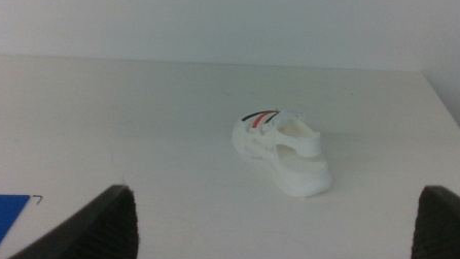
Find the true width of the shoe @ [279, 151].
roughly 56 mm
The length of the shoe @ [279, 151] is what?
It's about 102 mm long.
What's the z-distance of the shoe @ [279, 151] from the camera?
Estimated at 411 mm.
